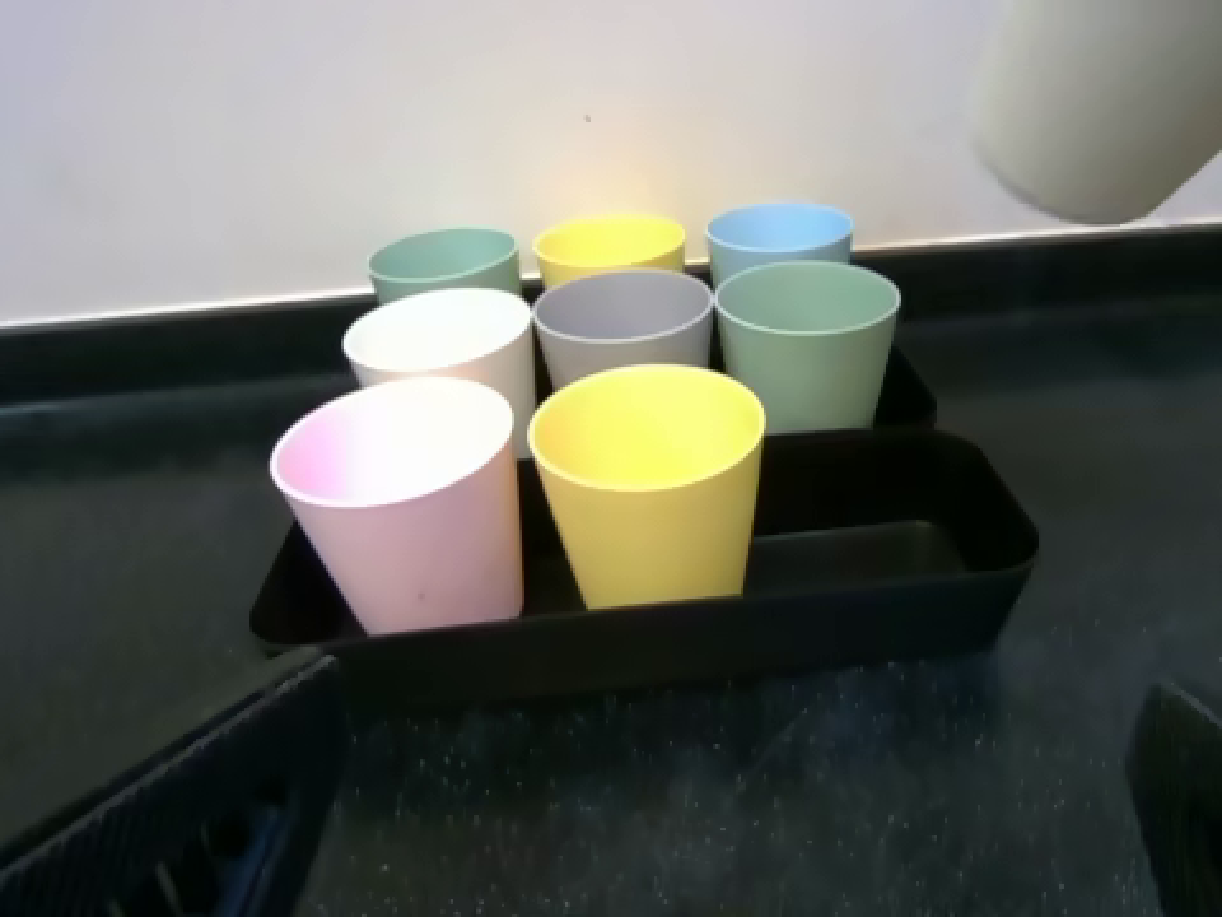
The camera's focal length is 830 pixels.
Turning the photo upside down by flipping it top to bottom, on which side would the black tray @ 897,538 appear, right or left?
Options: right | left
right
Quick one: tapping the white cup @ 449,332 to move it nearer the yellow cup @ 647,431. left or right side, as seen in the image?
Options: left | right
left
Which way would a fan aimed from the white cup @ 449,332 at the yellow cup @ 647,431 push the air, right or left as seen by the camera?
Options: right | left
right
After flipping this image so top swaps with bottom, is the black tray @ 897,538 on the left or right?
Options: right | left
right
